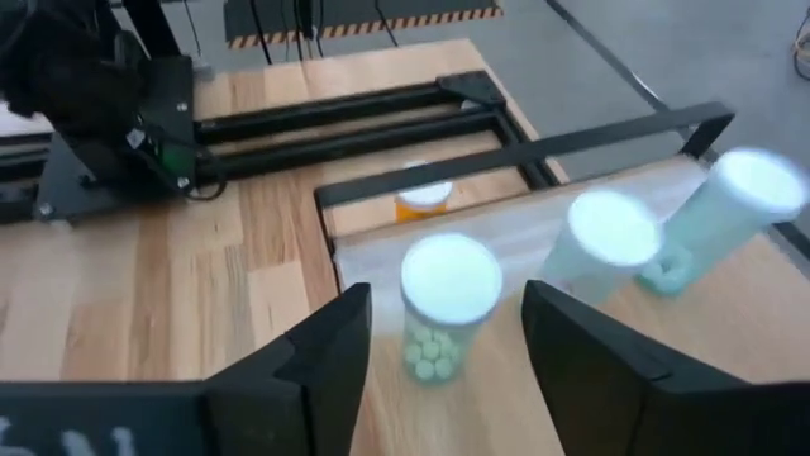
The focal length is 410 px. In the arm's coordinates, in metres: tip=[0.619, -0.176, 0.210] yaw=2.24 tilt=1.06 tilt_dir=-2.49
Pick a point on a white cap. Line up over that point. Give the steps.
White cap: at (451, 267)
Where the gripper would land: (450, 300)
Error right in the image ≈ 0.000 m
Error up in the image ≈ 0.003 m
Image right, in the arm's axes = (cos(yaw), sin(yaw)) = (cos(2.24), sin(2.24)) = (-0.620, 0.784)
Image up, in the arm's axes = (-sin(yaw), cos(yaw)) = (-0.784, -0.620)
Move = error right * image right + error up * image up = 0.000 * (-0.620, 0.784) + 0.003 * (-0.784, -0.620) = (-0.002, -0.002) m
New position = tip + move = (0.619, -0.176) + (-0.002, -0.002) = (0.617, -0.178) m
Length of the move = sqrt((-0.002)^2 + (-0.002)^2) = 0.003 m
Already lined up (within 0.02 m)? 0.003 < 0.02, so yes
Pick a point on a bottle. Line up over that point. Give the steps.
Bottle: at (749, 196)
Where the gripper would land: (450, 300)
Error right in the image ≈ 0.094 m
Error up in the image ≈ 0.032 m
Image right, in the arm's axes = (cos(yaw), sin(yaw)) = (cos(2.24), sin(2.24)) = (-0.620, 0.784)
Image up, in the arm's axes = (-sin(yaw), cos(yaw)) = (-0.784, -0.620)
Move = error right * image right + error up * image up = 0.094 * (-0.620, 0.784) + 0.032 * (-0.784, -0.620) = (-0.083, 0.054) m
New position = tip + move = (0.619, -0.176) + (-0.083, 0.054) = (0.536, -0.122) m
Length of the move = sqrt((-0.083)^2 + 0.054^2) = 0.099 m
Already lined up (within 0.02 m)? 0.099 >= 0.02, so no
